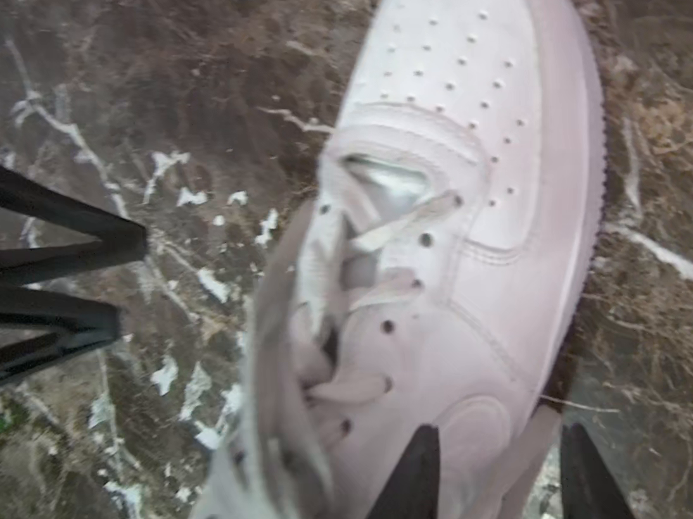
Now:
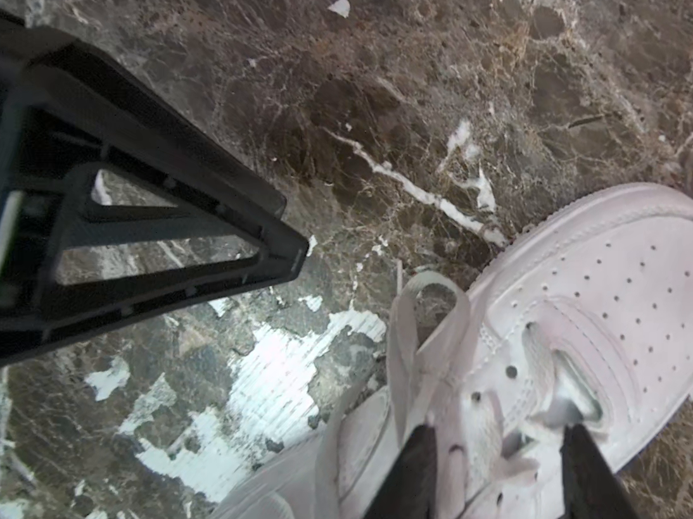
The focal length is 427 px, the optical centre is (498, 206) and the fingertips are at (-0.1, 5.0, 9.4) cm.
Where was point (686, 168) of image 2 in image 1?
[606, 5]
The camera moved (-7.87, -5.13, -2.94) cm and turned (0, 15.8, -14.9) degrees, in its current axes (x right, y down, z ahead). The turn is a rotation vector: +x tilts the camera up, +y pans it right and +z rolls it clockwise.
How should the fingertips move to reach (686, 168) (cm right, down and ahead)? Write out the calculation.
Same point in image 1: (606, 5)
Lens distortion: small
With the camera's turn undone = (606, 5) rotated by (0, -15.8, 14.9) degrees = (533, 32)
Parallax in x = 533 - 686 = -153 px
Pixels from centre = 533 - 498 = 35 px
Depth = (focal length × move right - pixels from centre × move ahead) / parallax = (427 × (-7.87) - 35 × (-2.94)) / (-153) = (-3360.49 - (-102.9)) / (-153) = -3257.59 / (-153) = 21.3 cm
Right of the camera = (x - centre x) × depth / focal length = (686 - 498) × 21.3 / 427 = 9.4 cm
Down from the camera = (y - centre y) × depth / focal length = (168 - 206) × 21.3 / 427 = -1.9 cm
Offset = (right, down, depth) - fingertips = (9.4, -1.9, 21.3) - (-0.1, 5.0, 9.4) = (9.5, -6.9, 11.9) cm
Would closing now pinch that exact spot? no
